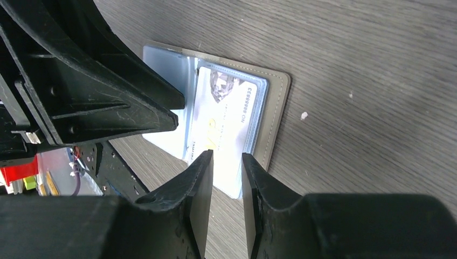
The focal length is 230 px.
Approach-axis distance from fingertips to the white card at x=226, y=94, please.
Looks like 1.8 inches.
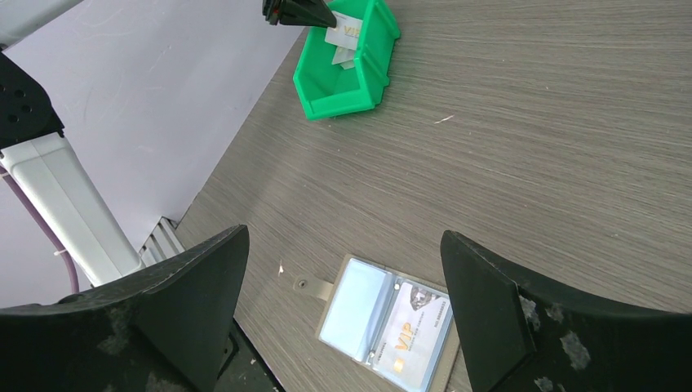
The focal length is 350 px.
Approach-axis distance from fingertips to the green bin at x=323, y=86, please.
Looks like 16.0 inches.
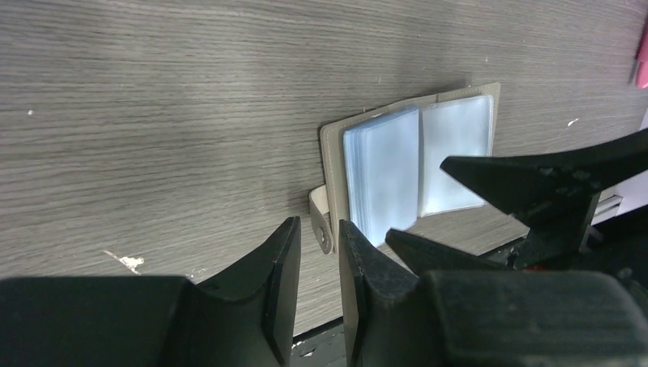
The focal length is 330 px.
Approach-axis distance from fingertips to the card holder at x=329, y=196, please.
Looks like 2.3 inches.
